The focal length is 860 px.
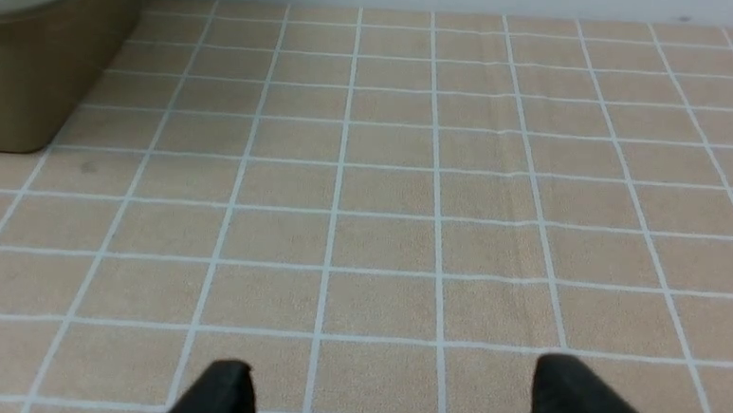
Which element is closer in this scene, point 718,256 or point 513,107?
point 718,256

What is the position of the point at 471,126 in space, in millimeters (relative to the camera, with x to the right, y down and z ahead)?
(57, -43, 465)

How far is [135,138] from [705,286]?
0.281 metres

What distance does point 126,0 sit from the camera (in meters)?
0.496

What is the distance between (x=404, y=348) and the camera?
33.1cm

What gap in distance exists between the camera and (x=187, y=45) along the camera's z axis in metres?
0.526

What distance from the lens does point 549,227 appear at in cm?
39.7

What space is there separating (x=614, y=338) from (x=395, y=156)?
0.490 feet

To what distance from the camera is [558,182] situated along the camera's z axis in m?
0.426

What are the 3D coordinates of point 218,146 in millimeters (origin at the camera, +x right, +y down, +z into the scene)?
(-75, -30, 437)

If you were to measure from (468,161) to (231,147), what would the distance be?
0.397 ft

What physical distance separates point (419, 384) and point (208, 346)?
0.081 metres

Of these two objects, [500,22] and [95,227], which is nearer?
[95,227]

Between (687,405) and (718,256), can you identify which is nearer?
(687,405)

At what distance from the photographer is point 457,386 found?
317 mm

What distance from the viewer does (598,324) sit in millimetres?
347

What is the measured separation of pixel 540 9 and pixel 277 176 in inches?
10.07

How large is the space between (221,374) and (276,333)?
22.7 cm

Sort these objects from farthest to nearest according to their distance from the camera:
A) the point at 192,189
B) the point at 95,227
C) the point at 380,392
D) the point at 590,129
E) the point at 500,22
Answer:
the point at 500,22 > the point at 590,129 > the point at 192,189 > the point at 95,227 > the point at 380,392

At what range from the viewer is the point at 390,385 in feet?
1.036

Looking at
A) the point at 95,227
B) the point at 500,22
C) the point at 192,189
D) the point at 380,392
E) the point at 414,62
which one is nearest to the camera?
the point at 380,392

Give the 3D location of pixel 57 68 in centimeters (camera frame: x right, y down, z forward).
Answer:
(-14.5, -6.5, 40.5)

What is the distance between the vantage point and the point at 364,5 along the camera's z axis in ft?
1.911
